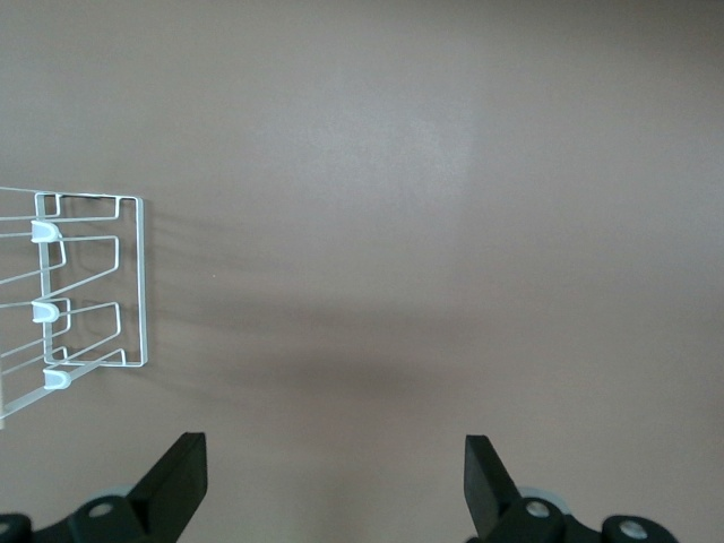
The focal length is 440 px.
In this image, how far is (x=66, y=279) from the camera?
1.910ft

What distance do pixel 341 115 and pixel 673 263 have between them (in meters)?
0.476

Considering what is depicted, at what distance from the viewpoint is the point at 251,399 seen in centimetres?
60.6

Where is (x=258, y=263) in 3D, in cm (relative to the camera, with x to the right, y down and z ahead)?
(-14.1, -1.8, 57.8)

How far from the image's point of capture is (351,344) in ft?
1.947

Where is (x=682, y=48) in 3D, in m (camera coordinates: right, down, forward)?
(0.390, -0.281, 0.535)

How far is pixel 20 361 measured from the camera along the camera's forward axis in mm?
596

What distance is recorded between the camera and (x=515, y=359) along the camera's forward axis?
595mm

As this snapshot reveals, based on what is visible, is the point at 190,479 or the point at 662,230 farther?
the point at 662,230

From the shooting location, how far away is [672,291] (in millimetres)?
581

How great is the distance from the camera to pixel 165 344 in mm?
595

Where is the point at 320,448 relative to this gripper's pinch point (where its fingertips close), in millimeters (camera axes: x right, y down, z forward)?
(-53, 180, 452)

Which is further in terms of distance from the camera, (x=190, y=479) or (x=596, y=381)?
(x=596, y=381)

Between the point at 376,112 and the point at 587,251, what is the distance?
32.9 centimetres

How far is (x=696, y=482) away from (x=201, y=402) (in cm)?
70.9

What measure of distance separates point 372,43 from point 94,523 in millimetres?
560

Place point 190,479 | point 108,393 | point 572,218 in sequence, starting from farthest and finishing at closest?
point 108,393 → point 572,218 → point 190,479

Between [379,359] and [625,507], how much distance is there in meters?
0.420

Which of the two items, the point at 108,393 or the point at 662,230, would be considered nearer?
the point at 662,230

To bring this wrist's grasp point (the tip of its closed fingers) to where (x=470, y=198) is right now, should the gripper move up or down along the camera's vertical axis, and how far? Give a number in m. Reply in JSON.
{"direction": "up", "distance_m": 0.162}

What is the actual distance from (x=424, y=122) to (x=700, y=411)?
55.0cm

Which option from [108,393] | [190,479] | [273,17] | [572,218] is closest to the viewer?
[190,479]

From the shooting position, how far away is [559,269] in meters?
0.577

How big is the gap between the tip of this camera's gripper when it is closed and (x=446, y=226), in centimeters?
43.9

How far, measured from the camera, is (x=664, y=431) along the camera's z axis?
2.002 feet

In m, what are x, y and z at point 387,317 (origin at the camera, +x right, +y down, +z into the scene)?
(0.029, 0.055, 0.588)

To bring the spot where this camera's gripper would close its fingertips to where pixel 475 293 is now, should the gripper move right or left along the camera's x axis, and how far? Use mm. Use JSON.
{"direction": "right", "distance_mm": 156}
